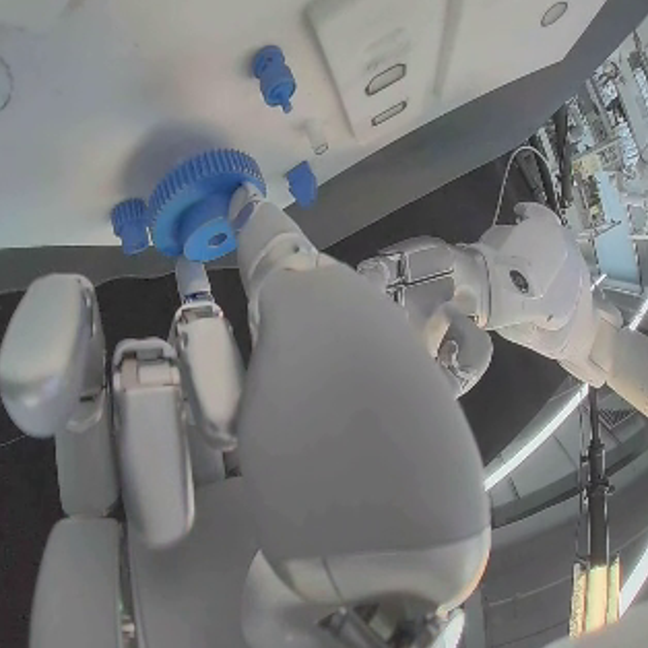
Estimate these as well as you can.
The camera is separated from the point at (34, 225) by 0.083 metres.
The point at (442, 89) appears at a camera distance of 0.156 metres.
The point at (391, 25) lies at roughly 0.089 metres from the camera.
